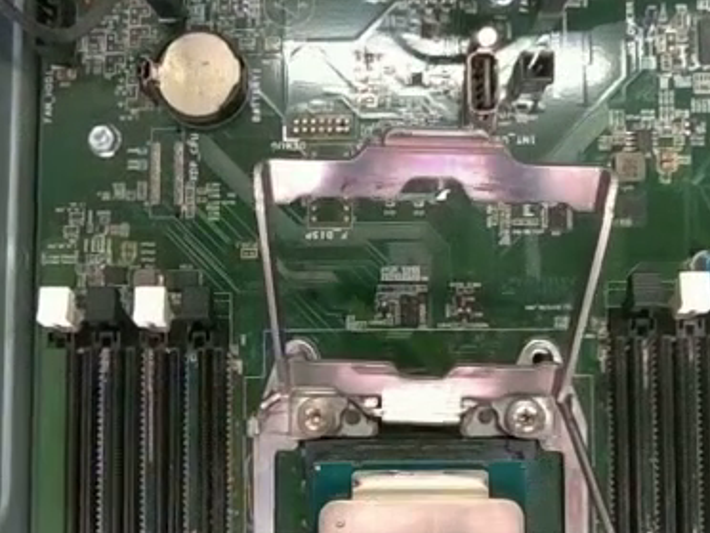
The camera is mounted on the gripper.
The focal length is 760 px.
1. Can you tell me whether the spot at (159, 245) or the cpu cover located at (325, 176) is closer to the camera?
the cpu cover located at (325, 176)
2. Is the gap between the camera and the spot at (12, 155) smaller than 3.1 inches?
no
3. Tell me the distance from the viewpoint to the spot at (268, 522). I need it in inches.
6.7 inches
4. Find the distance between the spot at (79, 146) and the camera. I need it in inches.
7.2 inches
